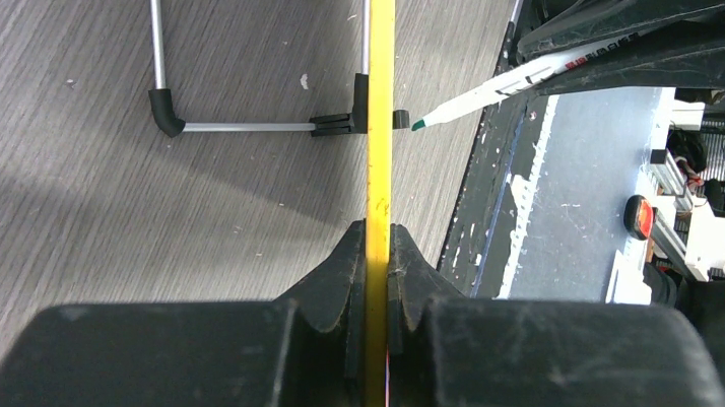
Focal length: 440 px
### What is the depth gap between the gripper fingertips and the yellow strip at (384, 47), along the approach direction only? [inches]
0.4 inches

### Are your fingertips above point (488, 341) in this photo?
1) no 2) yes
2

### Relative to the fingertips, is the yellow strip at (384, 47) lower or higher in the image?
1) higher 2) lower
1

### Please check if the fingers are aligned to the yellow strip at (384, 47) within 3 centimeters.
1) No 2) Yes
1

